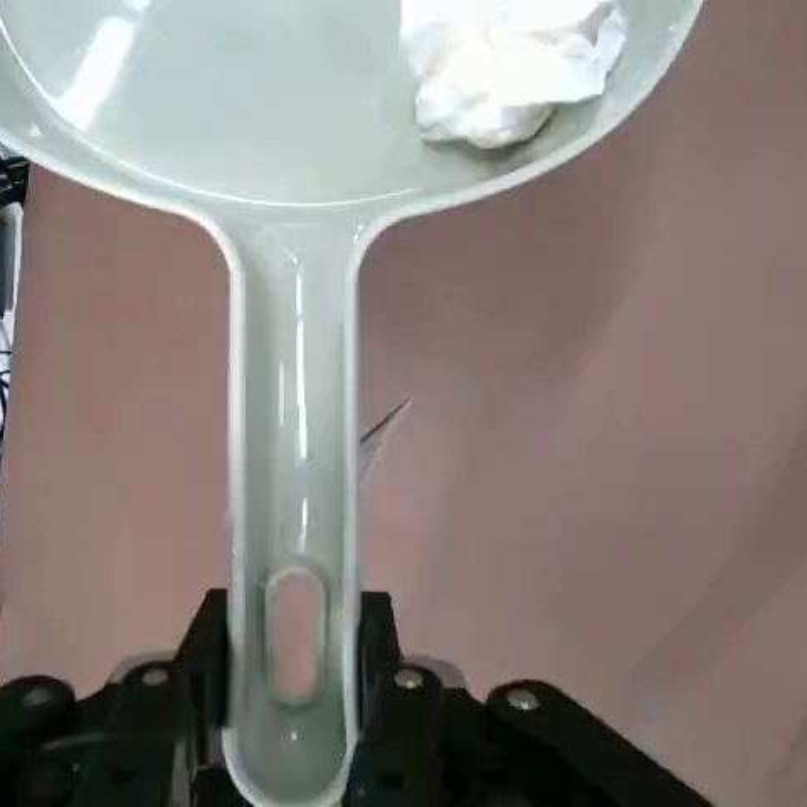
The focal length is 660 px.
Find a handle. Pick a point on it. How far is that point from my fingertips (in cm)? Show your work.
Where the fingertips would meet: at (301, 624), depth: about 15.6 cm
Handle: at (293, 419), depth: about 15.3 cm
Ahead = object depth - fingertip depth = 15.3 - 15.6 = -0.3 cm
Right of the fingertips: about -0.2 cm
Down from the fingertips: about -4.9 cm
Distance = sqrt(ahead^2 + right^2 + down^2) = sqrt((-0.3)^2 + (-0.2)^2 + (-4.9)^2) = 4.9 cm
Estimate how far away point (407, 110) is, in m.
0.20
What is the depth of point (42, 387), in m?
0.64
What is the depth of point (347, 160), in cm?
19.5
